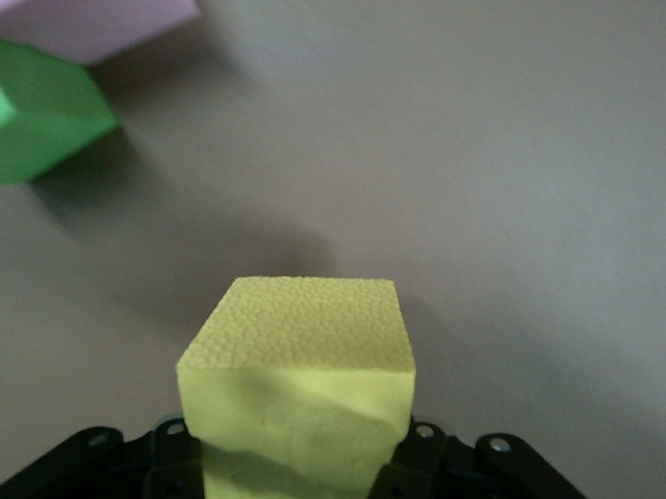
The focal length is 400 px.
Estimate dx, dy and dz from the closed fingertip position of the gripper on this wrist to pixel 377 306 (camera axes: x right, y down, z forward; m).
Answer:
(0.024, -0.045, -0.032)

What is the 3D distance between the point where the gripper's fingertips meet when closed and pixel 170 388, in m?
0.106

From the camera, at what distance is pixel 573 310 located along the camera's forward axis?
0.208 m

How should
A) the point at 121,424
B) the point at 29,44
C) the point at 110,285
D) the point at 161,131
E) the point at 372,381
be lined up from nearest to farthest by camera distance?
the point at 372,381
the point at 29,44
the point at 161,131
the point at 110,285
the point at 121,424

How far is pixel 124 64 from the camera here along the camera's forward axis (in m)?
0.185

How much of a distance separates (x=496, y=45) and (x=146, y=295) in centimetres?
21.0

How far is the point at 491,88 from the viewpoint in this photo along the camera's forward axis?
0.182 m

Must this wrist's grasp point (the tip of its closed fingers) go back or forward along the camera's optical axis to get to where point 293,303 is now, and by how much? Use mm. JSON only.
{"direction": "back", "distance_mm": 31}

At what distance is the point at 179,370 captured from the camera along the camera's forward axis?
0.102 m

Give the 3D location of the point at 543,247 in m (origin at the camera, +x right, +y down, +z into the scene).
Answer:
(0.103, -0.003, 0.200)

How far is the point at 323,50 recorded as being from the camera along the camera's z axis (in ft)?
0.590

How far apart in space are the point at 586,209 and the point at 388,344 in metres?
0.144

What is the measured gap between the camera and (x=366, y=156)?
0.628ft

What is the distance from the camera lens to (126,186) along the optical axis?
0.651ft

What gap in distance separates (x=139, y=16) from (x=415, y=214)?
150 mm

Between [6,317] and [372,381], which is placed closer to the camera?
[372,381]

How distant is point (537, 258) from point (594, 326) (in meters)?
0.051

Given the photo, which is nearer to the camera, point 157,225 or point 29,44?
point 29,44

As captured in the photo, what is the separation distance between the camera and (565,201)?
0.194 m

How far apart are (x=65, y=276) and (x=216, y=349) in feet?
0.504

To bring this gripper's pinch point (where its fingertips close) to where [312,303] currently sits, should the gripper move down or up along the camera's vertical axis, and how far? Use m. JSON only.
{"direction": "up", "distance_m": 0.046}

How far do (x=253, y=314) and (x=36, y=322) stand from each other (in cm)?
16.9

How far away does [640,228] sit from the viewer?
19.6 centimetres

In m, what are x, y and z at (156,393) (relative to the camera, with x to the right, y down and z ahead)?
(-0.103, 0.080, 0.229)

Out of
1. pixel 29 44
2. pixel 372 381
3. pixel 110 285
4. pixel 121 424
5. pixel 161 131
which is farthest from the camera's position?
pixel 121 424

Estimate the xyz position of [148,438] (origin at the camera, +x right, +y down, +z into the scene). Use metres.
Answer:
(-0.055, 0.054, 0.117)
